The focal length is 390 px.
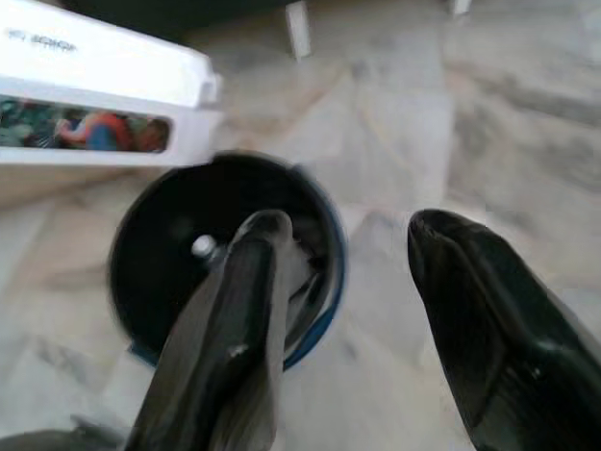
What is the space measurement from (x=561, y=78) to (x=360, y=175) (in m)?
0.516

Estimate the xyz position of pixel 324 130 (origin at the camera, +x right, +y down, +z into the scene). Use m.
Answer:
(0.053, -0.221, 0.892)

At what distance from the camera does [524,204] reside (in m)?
0.805

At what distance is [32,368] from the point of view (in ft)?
2.601

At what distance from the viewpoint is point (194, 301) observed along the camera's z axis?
0.218 feet

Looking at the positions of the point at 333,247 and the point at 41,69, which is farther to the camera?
the point at 333,247

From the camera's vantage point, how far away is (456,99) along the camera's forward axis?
0.886 meters

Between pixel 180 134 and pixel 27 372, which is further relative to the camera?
pixel 27 372

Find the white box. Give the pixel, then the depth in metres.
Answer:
(90,97), 0.285 metres

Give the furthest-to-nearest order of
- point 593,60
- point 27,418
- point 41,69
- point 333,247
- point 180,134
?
point 593,60 > point 27,418 > point 333,247 > point 180,134 > point 41,69

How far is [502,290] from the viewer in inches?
2.41

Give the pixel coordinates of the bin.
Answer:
(162, 257)

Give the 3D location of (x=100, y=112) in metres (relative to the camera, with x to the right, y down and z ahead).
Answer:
(-0.155, -0.088, 0.297)

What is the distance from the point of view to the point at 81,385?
0.769m

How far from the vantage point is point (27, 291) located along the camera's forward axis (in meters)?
0.843

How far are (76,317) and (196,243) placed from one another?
15.02 inches

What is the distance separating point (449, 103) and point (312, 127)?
320mm

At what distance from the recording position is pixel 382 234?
31.20 inches

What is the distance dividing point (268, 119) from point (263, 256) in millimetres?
890
